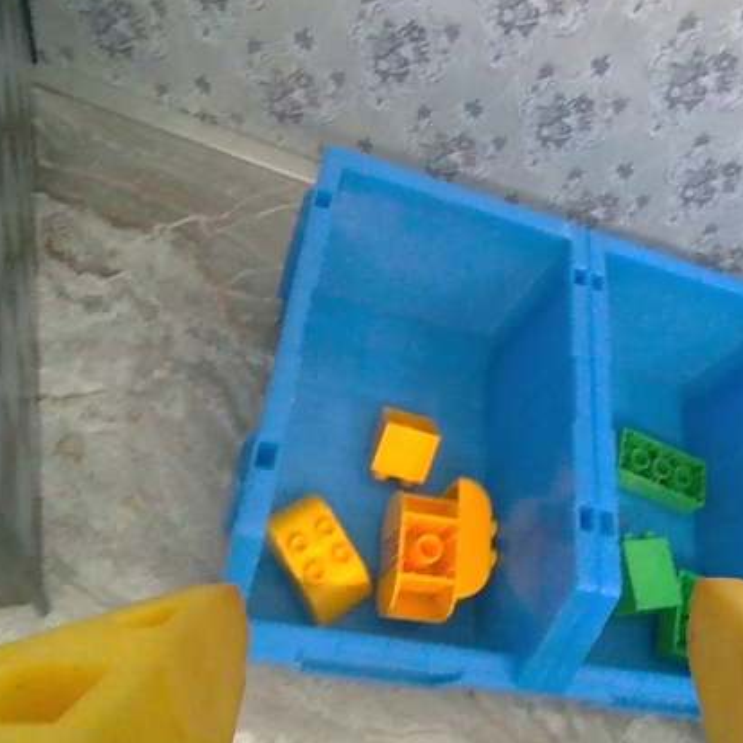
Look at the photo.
Toward the green lego @ <672, 620>, the small green plastic brick @ <655, 471> must move in the image in this vertical direction: down.
To place the small green plastic brick @ <655, 471> at the yellow lego @ <325, 566>, the robot would have to move it horizontally to the left in the image.
Relative to the yellow lego @ <325, 566>, the green lego @ <672, 620> is, in the camera's directions, 19 cm to the right, 5 cm down and 5 cm forward.
